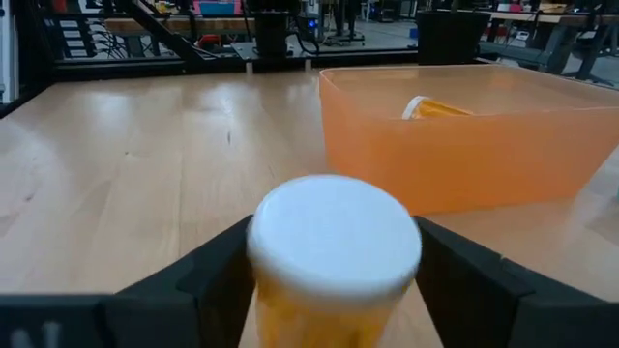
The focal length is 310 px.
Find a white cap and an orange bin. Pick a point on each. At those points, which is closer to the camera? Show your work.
White cap: at (334, 241), depth ≈ 7.5 cm
Orange bin: at (515, 154), depth ≈ 18.7 cm
Comparison: 7.5 < 18.7
Closer: white cap
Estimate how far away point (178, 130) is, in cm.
31.5
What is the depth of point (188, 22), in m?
1.601
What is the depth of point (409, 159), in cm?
16.4
